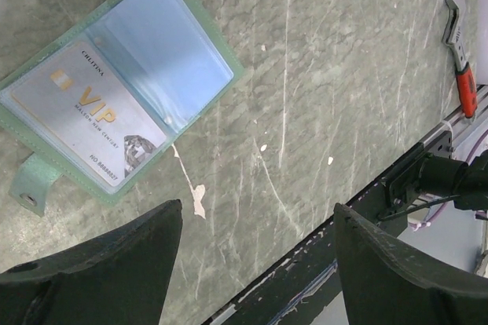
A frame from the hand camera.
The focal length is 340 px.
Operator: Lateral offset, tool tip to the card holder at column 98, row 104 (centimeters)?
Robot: left 11.1
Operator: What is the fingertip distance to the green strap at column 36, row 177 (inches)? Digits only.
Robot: 6.5
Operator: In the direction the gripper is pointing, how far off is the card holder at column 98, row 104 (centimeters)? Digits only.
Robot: 9.6
